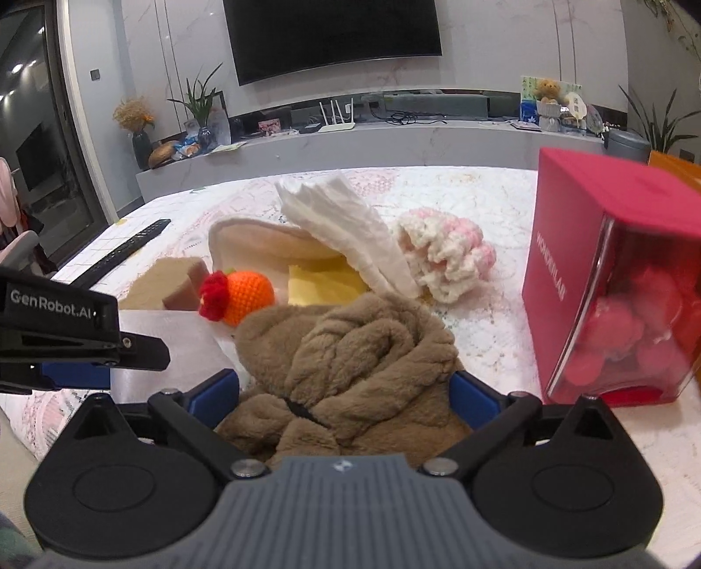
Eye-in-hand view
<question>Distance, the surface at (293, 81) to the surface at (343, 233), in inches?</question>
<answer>76.2 inches</answer>
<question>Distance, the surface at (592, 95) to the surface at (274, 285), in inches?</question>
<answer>81.2 inches</answer>
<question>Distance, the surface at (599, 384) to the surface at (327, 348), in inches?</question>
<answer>5.8 inches</answer>
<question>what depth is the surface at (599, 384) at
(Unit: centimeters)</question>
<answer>13.6 centimeters</answer>
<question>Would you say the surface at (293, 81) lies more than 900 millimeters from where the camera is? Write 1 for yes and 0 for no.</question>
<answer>1</answer>
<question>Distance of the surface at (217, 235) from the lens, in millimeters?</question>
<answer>251 millimeters</answer>
